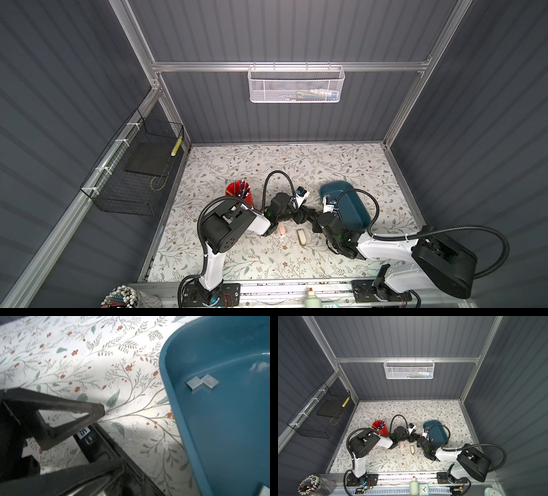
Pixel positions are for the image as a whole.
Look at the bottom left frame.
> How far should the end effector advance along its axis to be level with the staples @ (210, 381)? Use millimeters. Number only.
98
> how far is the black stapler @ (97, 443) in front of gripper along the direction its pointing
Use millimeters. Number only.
58
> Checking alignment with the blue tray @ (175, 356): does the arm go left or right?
right
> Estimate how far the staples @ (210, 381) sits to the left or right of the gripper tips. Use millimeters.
97 to the right
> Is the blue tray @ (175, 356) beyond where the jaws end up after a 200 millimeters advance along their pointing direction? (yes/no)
no
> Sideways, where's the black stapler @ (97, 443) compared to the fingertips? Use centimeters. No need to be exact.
4 to the left
